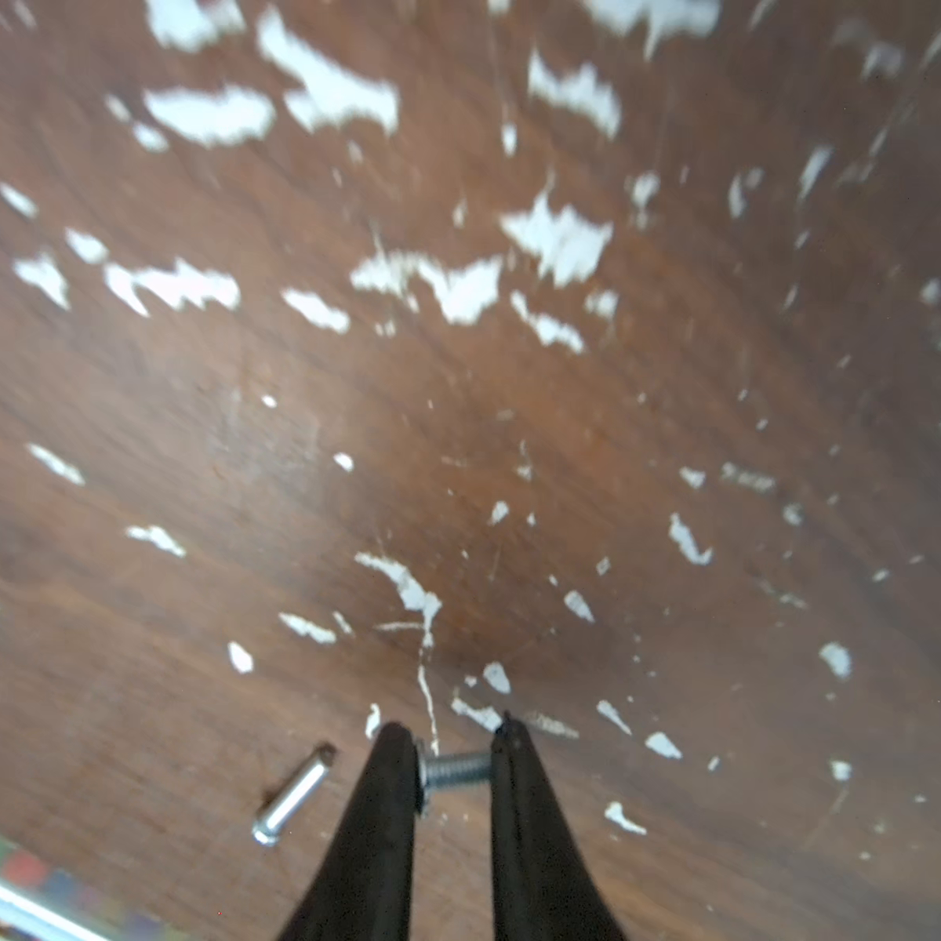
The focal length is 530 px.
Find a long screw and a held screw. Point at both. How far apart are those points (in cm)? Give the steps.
Long screw: pixel (296, 795), depth ≈ 11.5 cm
Held screw: pixel (454, 769), depth ≈ 11.3 cm
Offset in the image plane ≈ 3.5 cm
Depth offset = 11.5 − 11.3 = 0.2 cm
Total distance = √(offset in the image plane² + depth offset²) = √(3.5² + 0.2²) = 3.5 cm
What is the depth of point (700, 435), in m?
0.093
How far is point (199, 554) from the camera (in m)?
0.101
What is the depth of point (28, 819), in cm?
12.2
